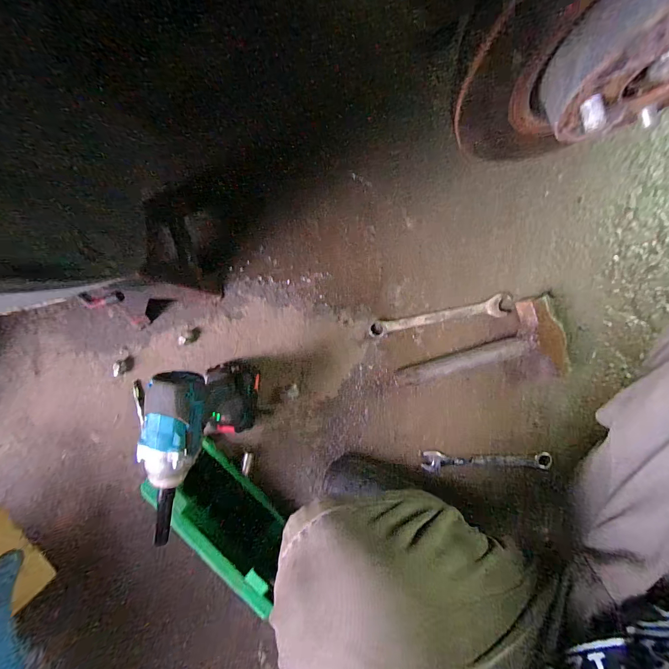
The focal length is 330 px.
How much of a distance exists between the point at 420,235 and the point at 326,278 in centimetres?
17.2

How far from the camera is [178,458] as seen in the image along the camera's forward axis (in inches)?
14.60

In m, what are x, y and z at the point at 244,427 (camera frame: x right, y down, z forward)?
(-0.153, 0.159, 0.562)

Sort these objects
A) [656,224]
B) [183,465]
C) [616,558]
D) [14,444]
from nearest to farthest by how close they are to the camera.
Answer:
1. [616,558]
2. [183,465]
3. [656,224]
4. [14,444]

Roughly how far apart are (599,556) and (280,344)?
471 mm

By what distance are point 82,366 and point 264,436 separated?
1.230ft

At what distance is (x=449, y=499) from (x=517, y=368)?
0.805 ft

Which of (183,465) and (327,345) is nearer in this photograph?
(183,465)

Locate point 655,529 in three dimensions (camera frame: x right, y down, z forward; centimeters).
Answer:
(22.1, 13.5, 22.8)

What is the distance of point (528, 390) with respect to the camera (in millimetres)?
544

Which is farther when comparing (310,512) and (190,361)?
(190,361)

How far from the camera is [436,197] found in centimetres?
53.4

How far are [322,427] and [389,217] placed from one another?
0.378 meters

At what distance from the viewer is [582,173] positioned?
0.508m

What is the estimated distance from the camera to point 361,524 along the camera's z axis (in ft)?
0.690

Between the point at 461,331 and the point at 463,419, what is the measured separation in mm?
150

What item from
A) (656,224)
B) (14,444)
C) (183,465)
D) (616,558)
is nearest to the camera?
(616,558)

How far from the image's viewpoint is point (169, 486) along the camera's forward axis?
0.380m

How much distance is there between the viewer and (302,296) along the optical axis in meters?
0.571

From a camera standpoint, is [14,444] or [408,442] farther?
[14,444]

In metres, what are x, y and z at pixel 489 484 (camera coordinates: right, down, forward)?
(0.256, 0.247, 0.543)

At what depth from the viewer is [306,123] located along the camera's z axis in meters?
0.511

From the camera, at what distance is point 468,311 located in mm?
534
